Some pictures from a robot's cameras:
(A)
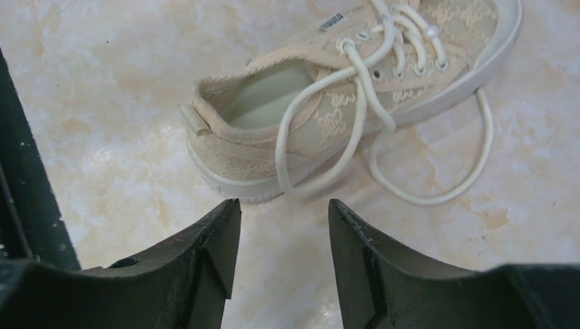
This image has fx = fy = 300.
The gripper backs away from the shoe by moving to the left.
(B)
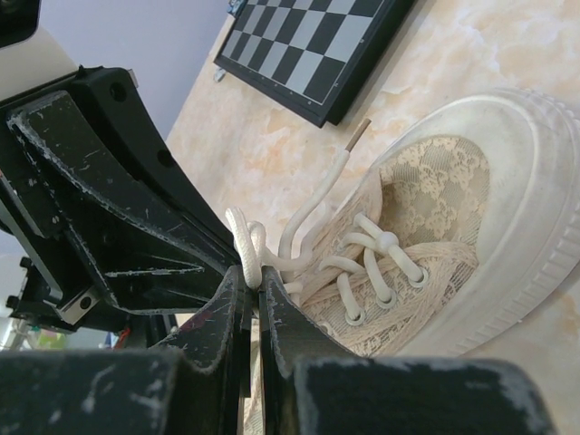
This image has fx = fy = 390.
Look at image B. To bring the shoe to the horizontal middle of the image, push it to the left.
